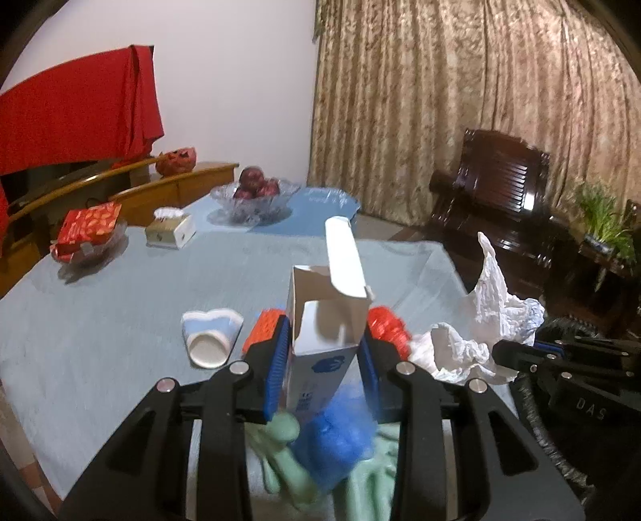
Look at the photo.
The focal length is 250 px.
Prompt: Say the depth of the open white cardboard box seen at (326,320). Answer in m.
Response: around 0.098m

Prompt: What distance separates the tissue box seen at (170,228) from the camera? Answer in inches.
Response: around 19.7in

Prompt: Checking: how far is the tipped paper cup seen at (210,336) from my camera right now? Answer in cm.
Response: around 24.9cm

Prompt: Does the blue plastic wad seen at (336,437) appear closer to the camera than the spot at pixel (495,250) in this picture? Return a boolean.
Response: true

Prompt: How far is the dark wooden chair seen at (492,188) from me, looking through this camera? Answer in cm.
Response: around 140.7cm

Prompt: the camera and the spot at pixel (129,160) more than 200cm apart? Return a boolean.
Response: false

